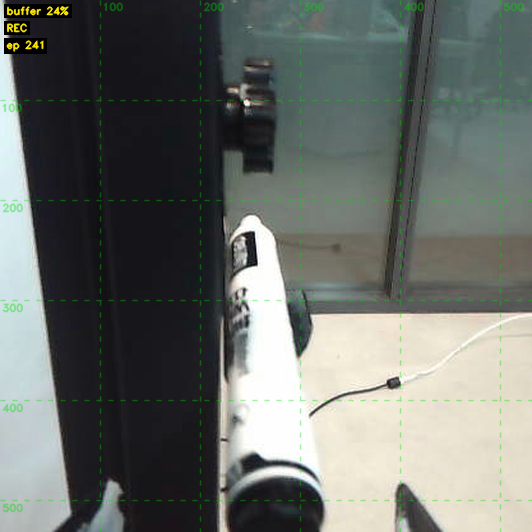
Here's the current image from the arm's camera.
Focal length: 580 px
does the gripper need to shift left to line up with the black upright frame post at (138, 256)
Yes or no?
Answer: yes
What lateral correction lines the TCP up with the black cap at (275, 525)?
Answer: right 0.4 cm
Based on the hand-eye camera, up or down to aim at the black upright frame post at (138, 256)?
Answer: up
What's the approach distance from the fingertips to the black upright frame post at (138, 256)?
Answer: roughly 3.4 cm
